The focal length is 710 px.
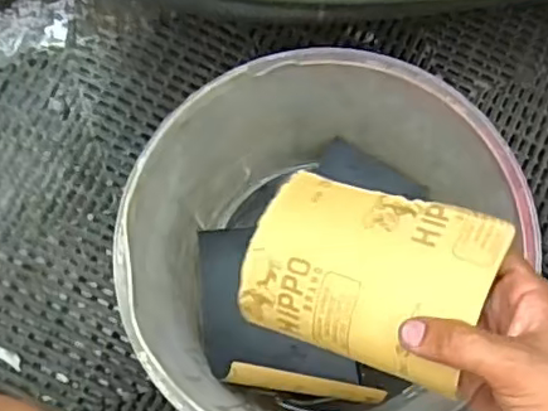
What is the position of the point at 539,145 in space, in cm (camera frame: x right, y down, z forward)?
(32.1, -7.3, 82.4)

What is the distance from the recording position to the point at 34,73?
0.886 m

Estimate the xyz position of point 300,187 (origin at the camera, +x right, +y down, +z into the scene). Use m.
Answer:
(0.018, -0.010, 0.438)

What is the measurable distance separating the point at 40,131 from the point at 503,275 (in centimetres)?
63.5

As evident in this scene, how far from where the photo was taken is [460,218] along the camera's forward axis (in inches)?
15.18

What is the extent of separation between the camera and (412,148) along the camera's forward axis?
64.0cm

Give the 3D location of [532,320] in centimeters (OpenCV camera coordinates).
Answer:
(13.4, 6.0, 34.8)

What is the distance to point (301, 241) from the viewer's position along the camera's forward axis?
0.417 m

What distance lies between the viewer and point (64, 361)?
0.811 m

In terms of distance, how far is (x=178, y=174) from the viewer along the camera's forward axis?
1.870 feet

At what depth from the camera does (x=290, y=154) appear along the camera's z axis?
70.2 centimetres

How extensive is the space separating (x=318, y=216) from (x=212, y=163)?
8.89 inches

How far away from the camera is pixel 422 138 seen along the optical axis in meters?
0.609

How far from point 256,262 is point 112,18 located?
1.882 feet

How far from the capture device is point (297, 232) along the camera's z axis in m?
0.420
